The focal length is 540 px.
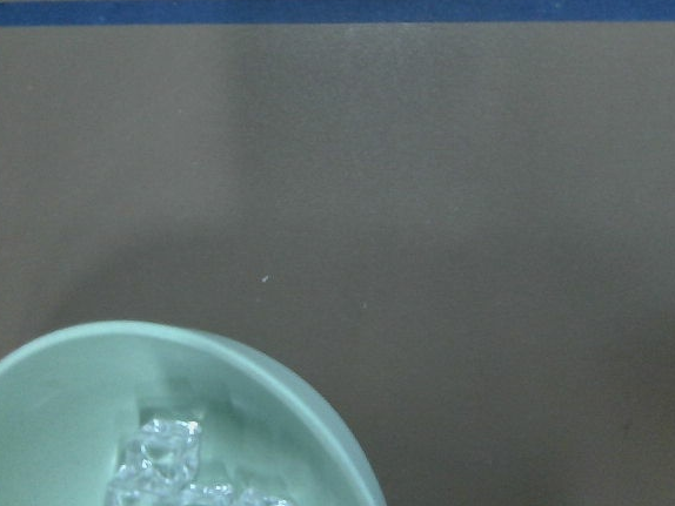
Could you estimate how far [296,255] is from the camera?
19.9cm

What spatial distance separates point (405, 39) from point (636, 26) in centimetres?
8.4

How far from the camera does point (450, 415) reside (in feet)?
0.632

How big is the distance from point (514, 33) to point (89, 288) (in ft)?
0.600

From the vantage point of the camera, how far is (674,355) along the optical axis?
7.45 inches

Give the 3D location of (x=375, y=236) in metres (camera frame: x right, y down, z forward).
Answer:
(0.014, -0.006, 0.198)

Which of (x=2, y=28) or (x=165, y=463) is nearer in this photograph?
(x=165, y=463)

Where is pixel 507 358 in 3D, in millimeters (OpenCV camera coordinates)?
(61, 38, 193)

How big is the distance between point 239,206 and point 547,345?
0.122m

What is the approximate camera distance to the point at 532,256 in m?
0.194

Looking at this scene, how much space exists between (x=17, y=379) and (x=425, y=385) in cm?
13.6

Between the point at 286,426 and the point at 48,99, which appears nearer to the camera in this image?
the point at 286,426

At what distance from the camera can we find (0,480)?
17.6cm

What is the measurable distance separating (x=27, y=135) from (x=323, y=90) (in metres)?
0.114

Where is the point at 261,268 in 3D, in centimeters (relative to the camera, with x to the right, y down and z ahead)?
(-2.8, 0.6, 20.0)

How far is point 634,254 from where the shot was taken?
192mm

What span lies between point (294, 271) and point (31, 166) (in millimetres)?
109

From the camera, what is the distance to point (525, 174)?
7.72 inches

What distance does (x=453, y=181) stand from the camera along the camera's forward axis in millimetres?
198

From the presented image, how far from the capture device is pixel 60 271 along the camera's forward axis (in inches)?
8.06
